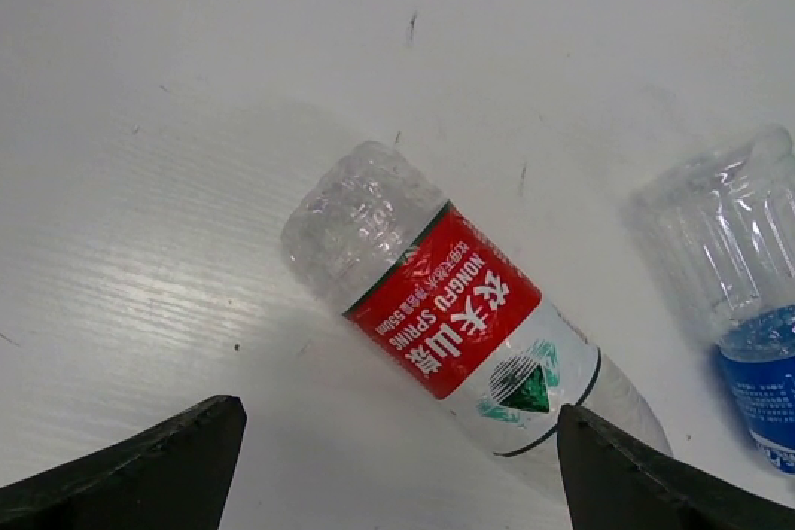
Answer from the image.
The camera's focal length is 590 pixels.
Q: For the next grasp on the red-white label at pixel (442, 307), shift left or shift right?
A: right
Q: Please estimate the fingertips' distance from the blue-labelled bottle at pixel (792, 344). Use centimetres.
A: 20.5
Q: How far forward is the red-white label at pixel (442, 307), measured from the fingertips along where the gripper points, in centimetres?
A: 6.2
